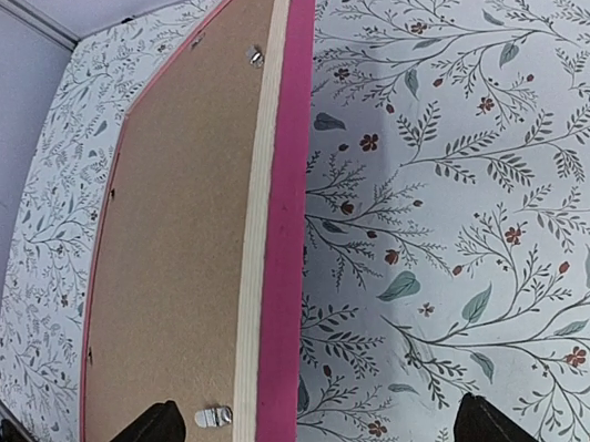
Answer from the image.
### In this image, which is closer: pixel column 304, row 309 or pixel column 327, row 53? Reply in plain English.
I'd say pixel column 304, row 309.

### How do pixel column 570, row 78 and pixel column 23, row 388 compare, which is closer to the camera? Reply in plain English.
Pixel column 570, row 78 is in front.

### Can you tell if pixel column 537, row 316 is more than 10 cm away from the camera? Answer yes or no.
Yes

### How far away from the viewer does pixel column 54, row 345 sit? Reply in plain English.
Somewhere near 43.8 cm.

